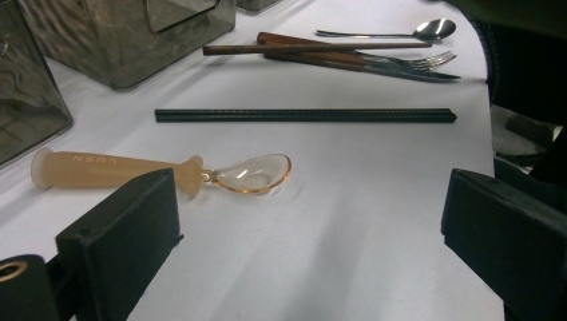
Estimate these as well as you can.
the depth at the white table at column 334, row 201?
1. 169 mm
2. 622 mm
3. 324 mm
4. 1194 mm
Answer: 1. 169 mm
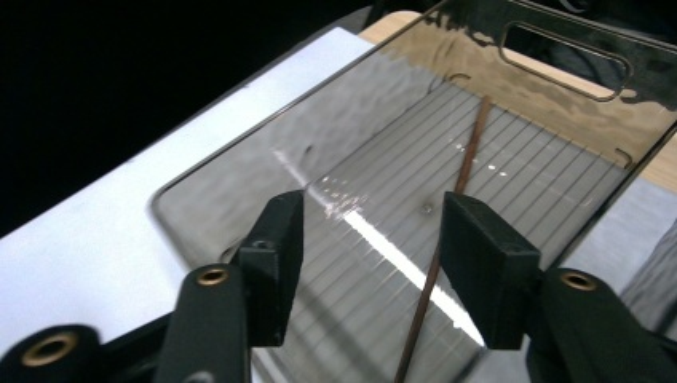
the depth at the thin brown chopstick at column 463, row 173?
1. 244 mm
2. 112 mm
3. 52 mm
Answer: 1. 244 mm
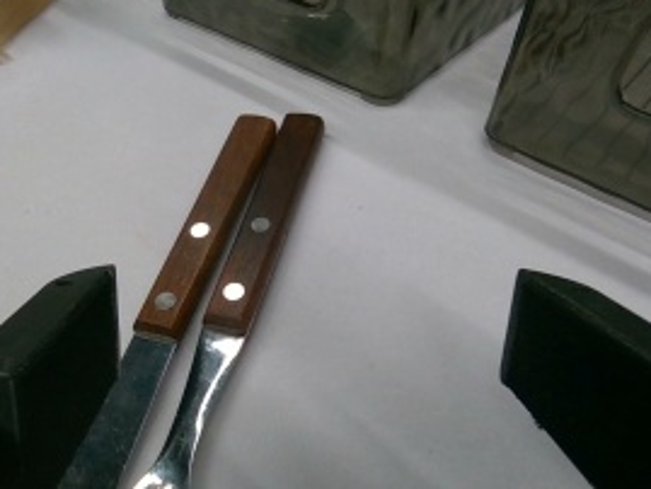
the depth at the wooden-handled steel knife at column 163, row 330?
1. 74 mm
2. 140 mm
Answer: 2. 140 mm
